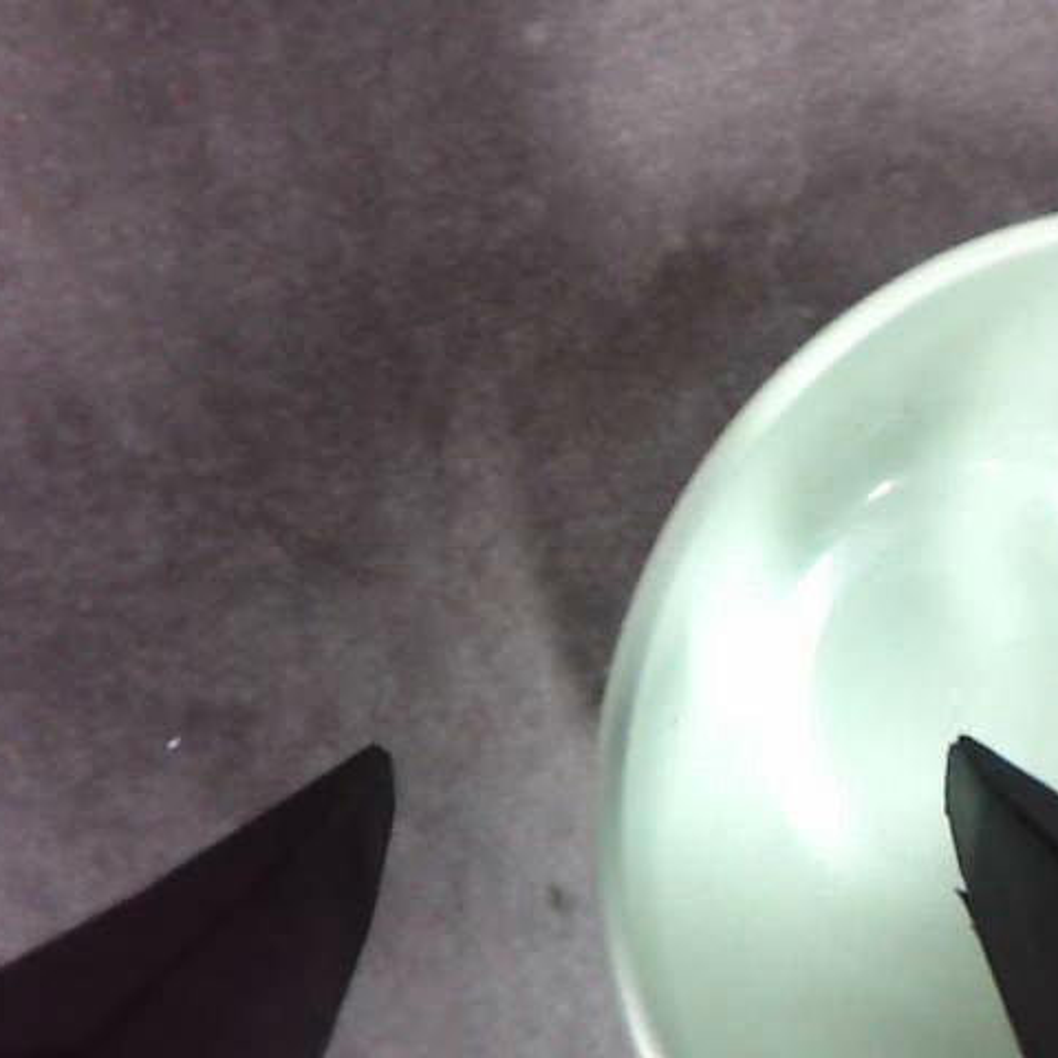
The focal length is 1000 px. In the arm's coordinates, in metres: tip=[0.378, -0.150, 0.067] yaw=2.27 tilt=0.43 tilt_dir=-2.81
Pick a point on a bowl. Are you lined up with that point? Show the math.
Bowl: pixel (1037, 512)
Going straight down, the gripper lands at: (678, 767)
Error right in the picture ≈ 0.065 m
Error up in the picture ≈ 0.034 m
Picture right, in the arm's axes = (cos(yaw), sin(yaw)) = (cos(2.27), sin(2.27)) = (-0.644, 0.765)
Picture up, in the arm's axes = (-sin(yaw), cos(yaw)) = (-0.765, -0.644)
Move = error right · picture right + error up · picture up = 0.065 · (-0.644, 0.765) + 0.034 · (-0.765, -0.644) = (-0.068, 0.028) m
Target = tip + move = (0.378, -0.150) + (-0.068, 0.028) = (0.310, -0.122) m
Length of the move = √((-0.068)² + 0.028²) = 0.074 m
Lined up (within 0.02 m)? 0.074 ≥ 0.02, so no
